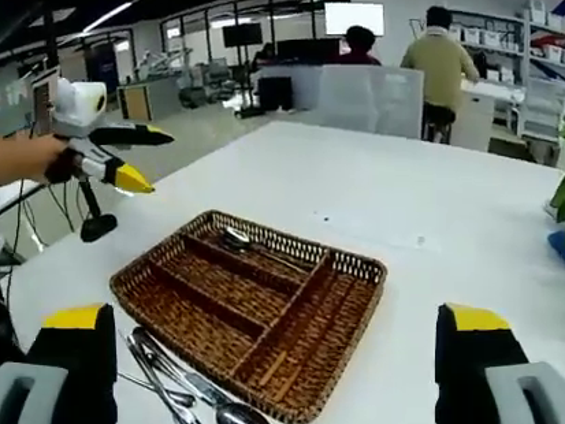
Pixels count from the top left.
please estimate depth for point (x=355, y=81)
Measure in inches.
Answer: 43.2in
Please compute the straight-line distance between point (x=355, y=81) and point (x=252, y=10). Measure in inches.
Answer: 198.7in
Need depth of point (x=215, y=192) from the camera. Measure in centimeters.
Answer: 72.0cm
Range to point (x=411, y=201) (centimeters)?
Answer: 63.3cm
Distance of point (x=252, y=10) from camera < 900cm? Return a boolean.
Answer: True
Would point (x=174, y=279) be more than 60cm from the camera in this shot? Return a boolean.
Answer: False
